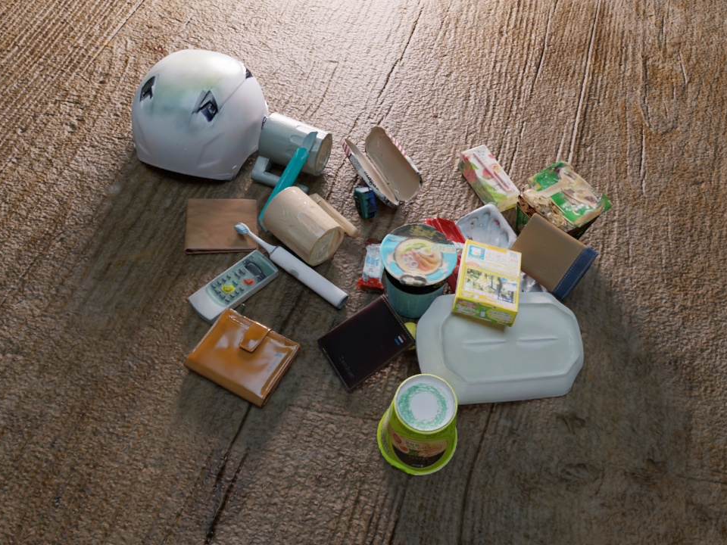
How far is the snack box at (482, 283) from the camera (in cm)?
99.6
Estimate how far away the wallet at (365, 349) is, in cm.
100.7
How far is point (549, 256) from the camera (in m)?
1.04
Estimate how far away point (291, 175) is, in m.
1.13
